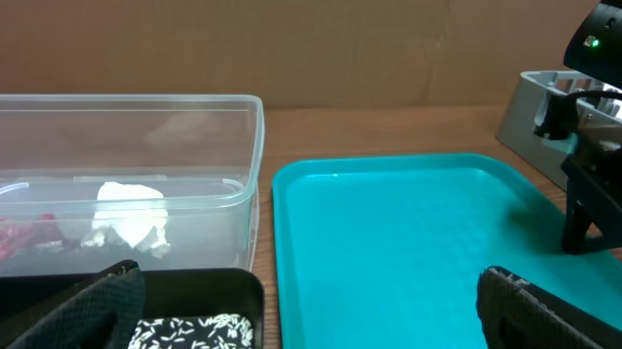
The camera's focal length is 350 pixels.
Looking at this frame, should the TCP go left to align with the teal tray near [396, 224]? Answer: Nope.
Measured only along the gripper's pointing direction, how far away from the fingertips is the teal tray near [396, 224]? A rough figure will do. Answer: Roughly 22 cm.
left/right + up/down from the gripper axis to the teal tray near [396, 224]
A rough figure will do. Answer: Right: 9 cm, down: 15 cm.
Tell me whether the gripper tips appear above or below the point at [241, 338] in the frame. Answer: Above.
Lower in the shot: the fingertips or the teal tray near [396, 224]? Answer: The fingertips.
